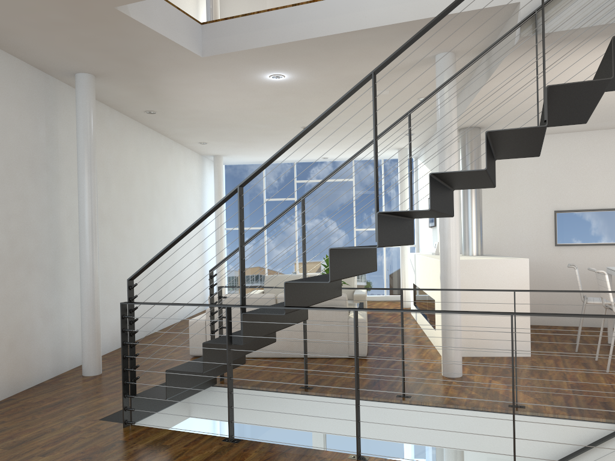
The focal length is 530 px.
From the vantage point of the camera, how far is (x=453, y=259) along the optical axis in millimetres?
3932

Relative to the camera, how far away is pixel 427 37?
363 cm

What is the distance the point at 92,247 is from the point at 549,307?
4930mm

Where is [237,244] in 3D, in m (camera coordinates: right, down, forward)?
(-1.23, 0.00, 9.34)

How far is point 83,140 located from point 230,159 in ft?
15.0

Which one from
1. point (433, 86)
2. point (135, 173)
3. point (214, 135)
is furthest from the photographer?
point (214, 135)

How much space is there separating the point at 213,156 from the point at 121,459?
6282 millimetres

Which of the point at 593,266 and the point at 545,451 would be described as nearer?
the point at 545,451

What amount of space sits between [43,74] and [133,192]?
5.84 ft

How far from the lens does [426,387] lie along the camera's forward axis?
145 inches

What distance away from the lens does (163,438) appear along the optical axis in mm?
2830

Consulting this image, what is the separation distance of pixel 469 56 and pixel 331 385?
2.65 meters

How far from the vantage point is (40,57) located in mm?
3856

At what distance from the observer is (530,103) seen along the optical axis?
4.67 meters

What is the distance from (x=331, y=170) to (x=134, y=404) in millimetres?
6624

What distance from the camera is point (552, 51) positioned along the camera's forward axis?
3374 millimetres

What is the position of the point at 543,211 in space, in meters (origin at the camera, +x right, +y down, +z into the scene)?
(2.72, -0.38, 6.14)

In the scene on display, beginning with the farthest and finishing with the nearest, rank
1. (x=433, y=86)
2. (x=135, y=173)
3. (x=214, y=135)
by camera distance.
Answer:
(x=214, y=135)
(x=135, y=173)
(x=433, y=86)

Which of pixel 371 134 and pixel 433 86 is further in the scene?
pixel 371 134

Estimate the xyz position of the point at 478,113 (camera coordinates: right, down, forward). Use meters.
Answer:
(1.61, -1.23, 5.01)

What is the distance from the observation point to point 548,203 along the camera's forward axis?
241 inches

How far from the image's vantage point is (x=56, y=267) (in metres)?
4.28

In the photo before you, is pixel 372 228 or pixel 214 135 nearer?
pixel 214 135
